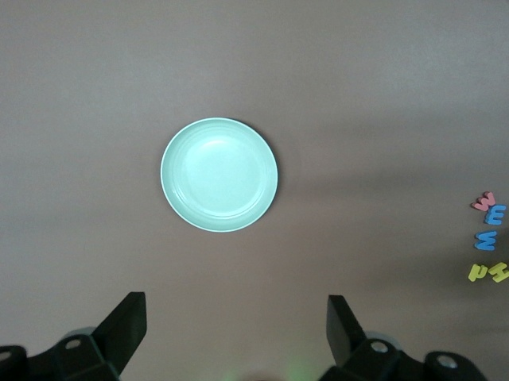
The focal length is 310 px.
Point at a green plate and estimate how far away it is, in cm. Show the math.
Location: (219, 175)
Edges: (160, 175), (277, 175)
Size in pixels = 277 - 160 = 117 px
Real size ≈ 20.1 cm
Distance from the camera = focal length · real size / size in pixels = 310 · 20.1 / 117 = 53.3 cm
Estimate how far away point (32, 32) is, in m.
0.49
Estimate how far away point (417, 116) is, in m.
0.51
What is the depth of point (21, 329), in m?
0.66
